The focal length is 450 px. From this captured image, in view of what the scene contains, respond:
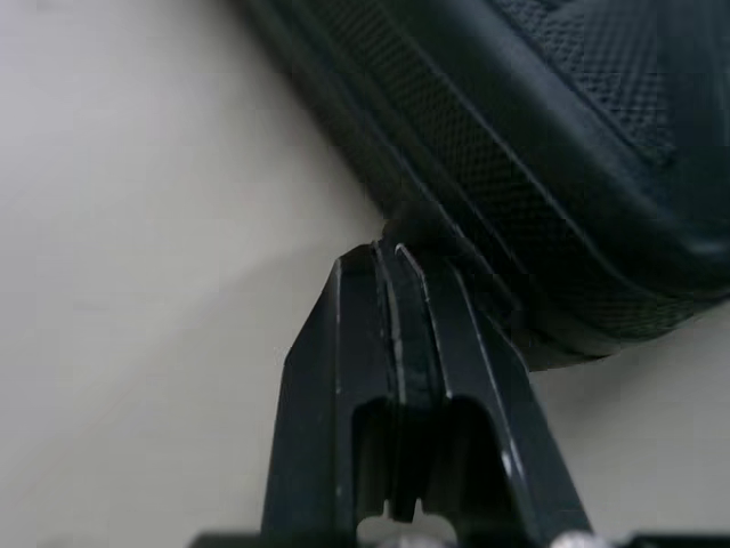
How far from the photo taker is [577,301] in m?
0.065

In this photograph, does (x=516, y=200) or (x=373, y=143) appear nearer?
(x=516, y=200)

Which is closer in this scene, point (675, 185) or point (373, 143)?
point (675, 185)

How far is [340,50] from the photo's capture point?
8.6 centimetres

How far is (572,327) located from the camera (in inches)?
2.74

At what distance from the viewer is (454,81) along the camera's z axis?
6.7cm

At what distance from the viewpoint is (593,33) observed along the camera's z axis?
0.216 ft

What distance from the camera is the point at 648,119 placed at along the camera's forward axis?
0.061 m

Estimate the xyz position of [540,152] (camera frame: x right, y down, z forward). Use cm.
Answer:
(2.4, -1.6, 6.1)

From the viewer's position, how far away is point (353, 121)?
91 mm

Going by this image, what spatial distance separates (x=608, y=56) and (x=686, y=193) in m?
0.023

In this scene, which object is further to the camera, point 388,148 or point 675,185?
point 388,148

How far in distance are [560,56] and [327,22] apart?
46 mm

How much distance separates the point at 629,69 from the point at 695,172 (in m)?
0.018

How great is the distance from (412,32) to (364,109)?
18mm

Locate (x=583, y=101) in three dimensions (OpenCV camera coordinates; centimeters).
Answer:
(2.9, -2.3, 6.0)

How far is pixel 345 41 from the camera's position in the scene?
8.4cm

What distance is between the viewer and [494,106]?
6.3 centimetres

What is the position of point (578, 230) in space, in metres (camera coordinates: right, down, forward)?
(0.028, -0.006, 0.060)

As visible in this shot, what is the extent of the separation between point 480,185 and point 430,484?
0.143 ft
